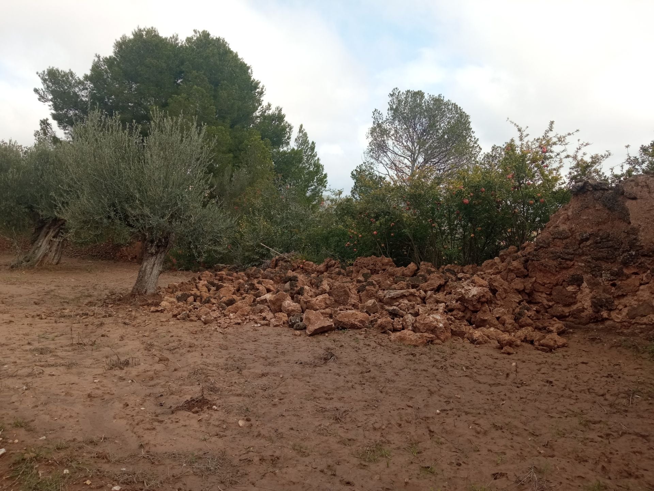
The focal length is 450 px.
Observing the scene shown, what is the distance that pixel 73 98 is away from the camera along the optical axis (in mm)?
18641

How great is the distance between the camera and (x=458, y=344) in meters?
5.64

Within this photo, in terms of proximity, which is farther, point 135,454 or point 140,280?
point 140,280

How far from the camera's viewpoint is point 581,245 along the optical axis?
6.15 meters

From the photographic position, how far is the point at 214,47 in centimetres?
2000

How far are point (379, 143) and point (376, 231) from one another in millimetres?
14689

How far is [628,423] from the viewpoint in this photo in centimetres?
363

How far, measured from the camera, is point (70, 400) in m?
4.02

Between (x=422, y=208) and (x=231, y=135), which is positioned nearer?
(x=422, y=208)

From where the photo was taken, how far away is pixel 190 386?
14.9 feet

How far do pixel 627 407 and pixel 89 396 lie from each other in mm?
4750

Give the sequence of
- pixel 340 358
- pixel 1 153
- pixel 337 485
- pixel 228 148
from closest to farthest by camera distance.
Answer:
pixel 337 485 < pixel 340 358 < pixel 1 153 < pixel 228 148

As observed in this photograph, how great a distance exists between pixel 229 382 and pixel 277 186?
13179 mm

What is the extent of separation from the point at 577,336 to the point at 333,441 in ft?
11.6

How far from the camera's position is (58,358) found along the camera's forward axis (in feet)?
16.6

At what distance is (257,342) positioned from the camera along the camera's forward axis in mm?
5988

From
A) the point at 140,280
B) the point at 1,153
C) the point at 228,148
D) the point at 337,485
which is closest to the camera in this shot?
the point at 337,485

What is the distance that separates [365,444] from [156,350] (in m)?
3.12

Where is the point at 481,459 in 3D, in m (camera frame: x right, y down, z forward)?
(1.12, 1.55, 3.29)

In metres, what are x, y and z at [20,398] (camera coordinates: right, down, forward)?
(-2.70, 1.34, 3.98)

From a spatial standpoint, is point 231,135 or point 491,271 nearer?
point 491,271

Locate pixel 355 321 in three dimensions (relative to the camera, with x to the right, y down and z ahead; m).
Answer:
(0.40, 1.07, 6.39)

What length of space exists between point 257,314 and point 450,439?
13.7ft
